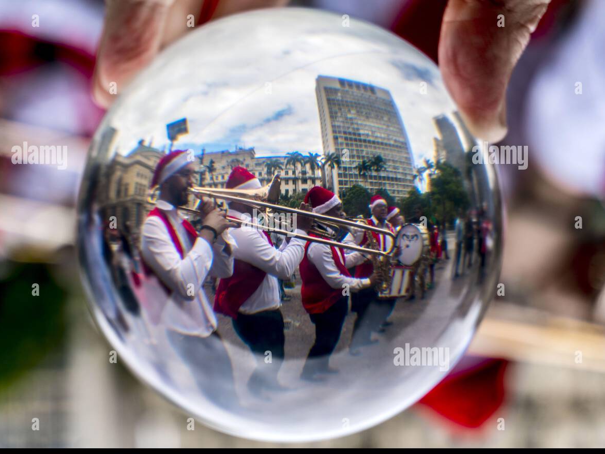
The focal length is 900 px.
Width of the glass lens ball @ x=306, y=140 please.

8.0 cm

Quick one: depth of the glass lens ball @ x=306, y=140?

15.7 cm

